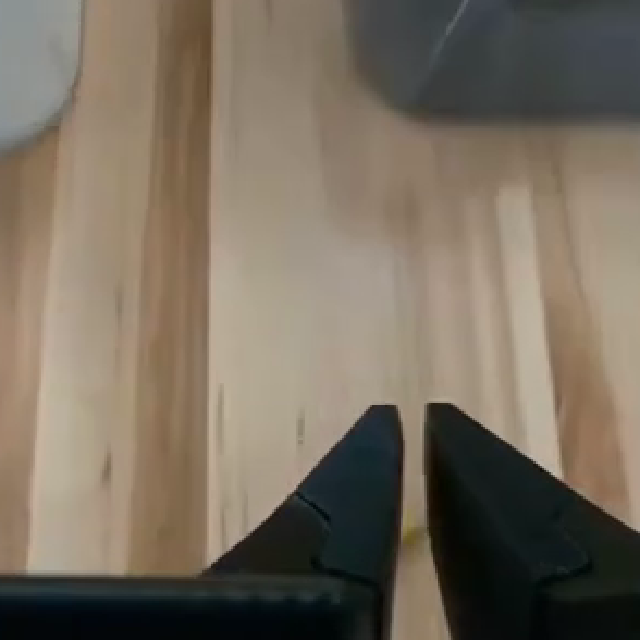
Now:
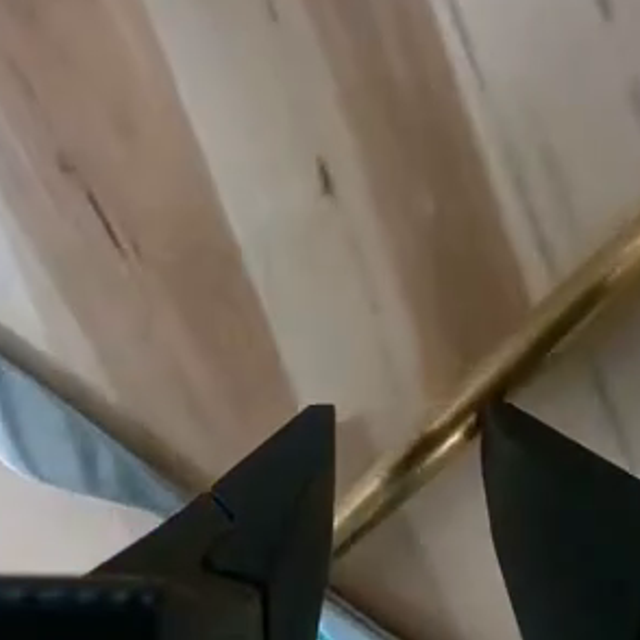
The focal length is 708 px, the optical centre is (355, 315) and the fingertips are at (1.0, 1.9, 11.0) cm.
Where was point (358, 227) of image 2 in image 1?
[115, 502]
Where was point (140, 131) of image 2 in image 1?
[3, 405]
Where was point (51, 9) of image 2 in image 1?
out of view
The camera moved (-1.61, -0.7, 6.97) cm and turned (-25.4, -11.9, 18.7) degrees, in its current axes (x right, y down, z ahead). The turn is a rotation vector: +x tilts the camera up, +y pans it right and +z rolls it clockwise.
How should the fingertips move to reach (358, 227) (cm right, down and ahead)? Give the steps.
Same point in image 1: (115, 502)
Lens distortion: small
With the camera's turn undone = (115, 502) rotated by (25.4, 11.9, -18.7) degrees = (292, 225)
Parallax in x = 292 - 358 = -66 px
Pixels from centre = 292 - 355 = -63 px
Depth = (focal length * move right - pixels from centre * move ahead) / parallax = (708 * (-1.61) - (-63) * 6.97) / (-66) = (-1139.88 - (-439.11)) / (-66) = -700.77 / (-66) = 10.6 cm
Right of the camera = (x - centre x) * depth / focal length = (358 - 355) * 10.6 / 708 = 0.0 cm
Down from the camera = (y - centre y) * depth / focal length = (227 - 315) * 10.6 / 708 = -1.3 cm
Offset = (right, down, depth) - fingertips = (0.0, -1.3, 10.6) - (1.0, 1.9, 11.0) = (-1.0, -3.2, -0.4) cm
Would the fingertips close on that exact spot? no
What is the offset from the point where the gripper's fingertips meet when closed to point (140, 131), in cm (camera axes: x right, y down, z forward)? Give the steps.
Same point in image 1: (3, 405)
Lens distortion: small
With the camera's turn undone = (3, 405) rotated by (25.4, 11.9, -18.7) degrees = (162, 174)
Parallax in y = 174 - 131 = 43 px
Pixels from centre = 174 - 315 = -141 px
Depth = (focal length * move down - pixels from centre * move ahead) / parallax = (708 * (-0.7) - (-141) * 6.97) / 43 = (-495.6 - (-982.77)) / 43 = 487.17 / 43 = 11.3 cm
Right of the camera = (x - centre x) * depth / focal length = (140 - 355) * 11.3 / 708 = -3.4 cm
Down from the camera = (y - centre y) * depth / focal length = (131 - 315) * 11.3 / 708 = -2.9 cm
Offset = (right, down, depth) - fingertips = (-3.4, -2.9, 11.3) - (1.0, 1.9, 11.0) = (-4.4, -4.8, 0.3) cm
Would the fingertips close on that exact spot? no
